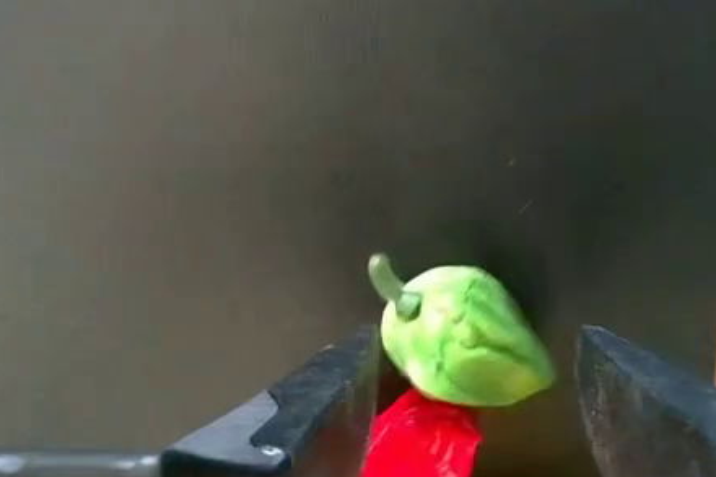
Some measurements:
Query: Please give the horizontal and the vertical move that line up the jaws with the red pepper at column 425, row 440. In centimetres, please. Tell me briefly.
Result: Slide 0.7 cm to the left and 2.6 cm down.
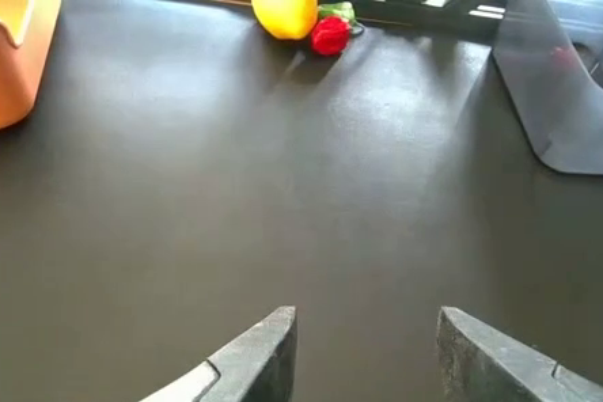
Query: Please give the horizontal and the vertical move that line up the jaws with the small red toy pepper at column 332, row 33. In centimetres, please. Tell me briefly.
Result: Slide 1.1 cm to the left and 10.3 cm up.
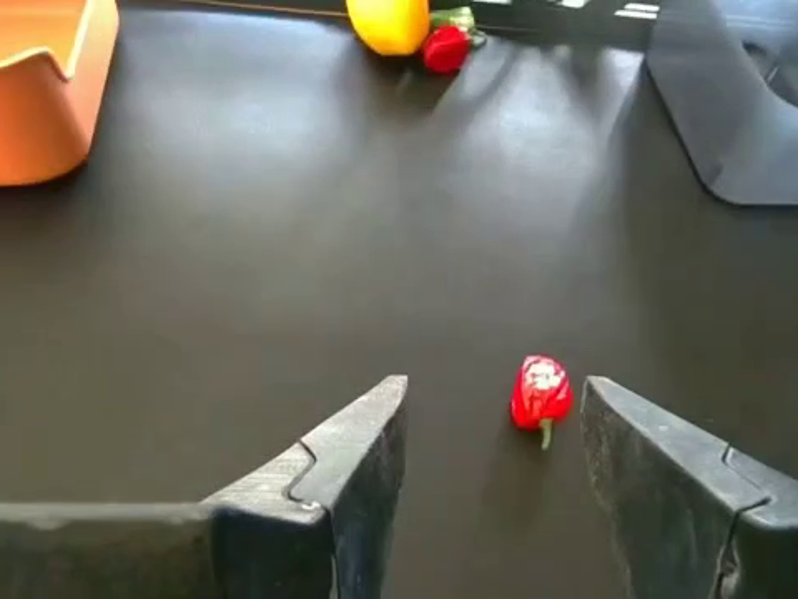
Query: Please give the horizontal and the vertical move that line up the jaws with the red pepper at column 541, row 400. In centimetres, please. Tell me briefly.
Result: Slide 3.0 cm to the right and 6.9 cm down.
